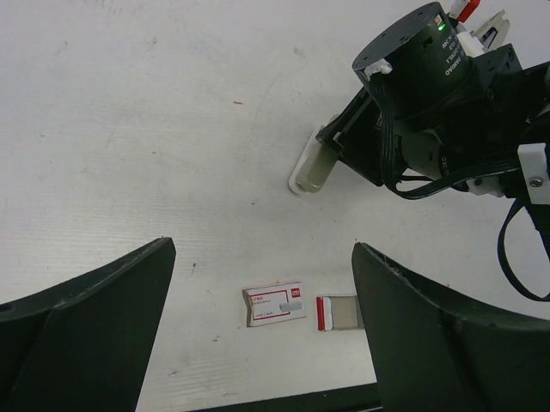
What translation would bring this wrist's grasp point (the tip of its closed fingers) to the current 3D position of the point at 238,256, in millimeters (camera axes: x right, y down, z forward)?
(-34, 35, 230)

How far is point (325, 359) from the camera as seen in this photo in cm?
38.3

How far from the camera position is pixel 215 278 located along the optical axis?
366 millimetres

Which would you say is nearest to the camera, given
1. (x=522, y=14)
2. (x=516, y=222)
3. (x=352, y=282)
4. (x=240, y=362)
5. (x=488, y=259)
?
(x=240, y=362)

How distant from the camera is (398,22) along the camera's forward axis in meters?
0.203

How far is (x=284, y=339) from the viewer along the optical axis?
0.374m

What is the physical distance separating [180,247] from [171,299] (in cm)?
5.5

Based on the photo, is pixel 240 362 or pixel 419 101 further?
pixel 240 362

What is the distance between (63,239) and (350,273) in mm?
318

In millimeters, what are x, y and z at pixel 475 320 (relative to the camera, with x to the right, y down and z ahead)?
(39, 22, 65)

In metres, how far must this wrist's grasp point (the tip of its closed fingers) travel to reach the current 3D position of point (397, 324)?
0.070

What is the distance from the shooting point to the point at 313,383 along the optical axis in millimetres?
372

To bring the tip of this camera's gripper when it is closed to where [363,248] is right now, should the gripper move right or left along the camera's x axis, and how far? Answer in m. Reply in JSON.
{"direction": "right", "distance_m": 0.041}

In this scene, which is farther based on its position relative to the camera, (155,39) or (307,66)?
(307,66)

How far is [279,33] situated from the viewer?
0.473 m

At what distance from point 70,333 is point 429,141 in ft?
0.702

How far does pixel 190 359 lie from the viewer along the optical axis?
339 mm

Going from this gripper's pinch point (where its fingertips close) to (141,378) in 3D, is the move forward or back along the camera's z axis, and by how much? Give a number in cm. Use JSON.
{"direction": "back", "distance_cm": 3.3}

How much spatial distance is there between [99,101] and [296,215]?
25.9 cm

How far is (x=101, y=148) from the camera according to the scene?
360 mm

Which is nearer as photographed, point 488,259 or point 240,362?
point 240,362

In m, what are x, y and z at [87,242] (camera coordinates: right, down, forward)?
(-0.186, 0.033, 0.335)

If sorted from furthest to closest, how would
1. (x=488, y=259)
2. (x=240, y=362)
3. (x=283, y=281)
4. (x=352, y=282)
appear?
(x=488, y=259)
(x=352, y=282)
(x=283, y=281)
(x=240, y=362)

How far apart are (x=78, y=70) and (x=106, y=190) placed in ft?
0.468

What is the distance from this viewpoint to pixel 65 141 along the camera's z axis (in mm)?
350

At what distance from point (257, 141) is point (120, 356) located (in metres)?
0.347

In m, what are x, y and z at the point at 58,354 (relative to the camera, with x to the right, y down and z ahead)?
(-0.046, 0.031, 0.072)
